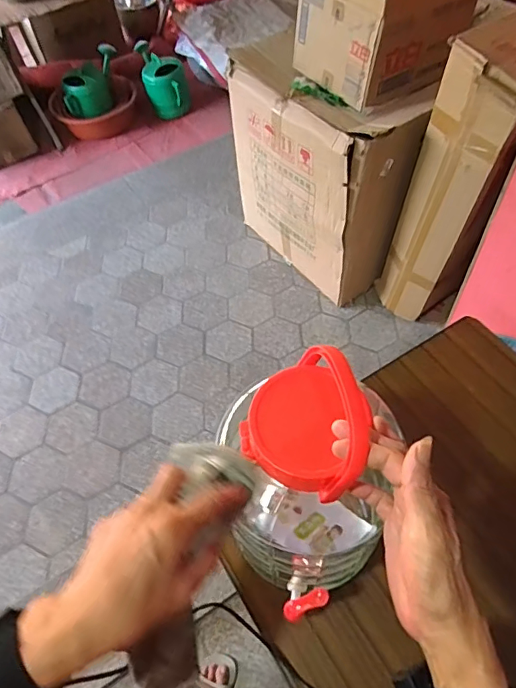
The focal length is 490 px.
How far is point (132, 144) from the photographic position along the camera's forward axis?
8.645 ft

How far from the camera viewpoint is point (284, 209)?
177.0 cm

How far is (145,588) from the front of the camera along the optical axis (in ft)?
1.11

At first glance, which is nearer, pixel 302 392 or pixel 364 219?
pixel 302 392

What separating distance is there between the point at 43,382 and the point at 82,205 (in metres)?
1.01

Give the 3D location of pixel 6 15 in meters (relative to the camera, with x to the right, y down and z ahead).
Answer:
(-1.102, -1.438, 2.143)

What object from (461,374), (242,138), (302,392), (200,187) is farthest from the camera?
(200,187)

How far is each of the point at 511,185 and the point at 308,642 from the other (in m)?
1.09

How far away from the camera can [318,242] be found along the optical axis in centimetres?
169.3

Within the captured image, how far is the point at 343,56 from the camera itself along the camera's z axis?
1372 millimetres

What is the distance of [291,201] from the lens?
5.581ft

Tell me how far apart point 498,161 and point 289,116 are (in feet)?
1.97

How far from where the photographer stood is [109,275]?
2000mm

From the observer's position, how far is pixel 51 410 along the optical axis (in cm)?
165.2

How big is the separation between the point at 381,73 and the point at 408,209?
38.1 cm

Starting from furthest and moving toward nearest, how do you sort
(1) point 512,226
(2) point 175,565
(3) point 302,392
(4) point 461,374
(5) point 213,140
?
1. (5) point 213,140
2. (1) point 512,226
3. (4) point 461,374
4. (3) point 302,392
5. (2) point 175,565

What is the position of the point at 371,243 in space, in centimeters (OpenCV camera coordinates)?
(37.7, -33.3, 162.0)

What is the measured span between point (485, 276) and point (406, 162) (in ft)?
1.29

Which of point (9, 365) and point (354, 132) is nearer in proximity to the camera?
point (354, 132)

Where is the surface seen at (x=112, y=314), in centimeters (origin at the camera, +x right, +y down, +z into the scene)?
(-56.2, -11.5, 188.9)

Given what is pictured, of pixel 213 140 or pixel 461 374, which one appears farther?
pixel 213 140

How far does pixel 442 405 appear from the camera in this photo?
2.543 feet

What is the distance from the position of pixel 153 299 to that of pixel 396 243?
0.93 metres
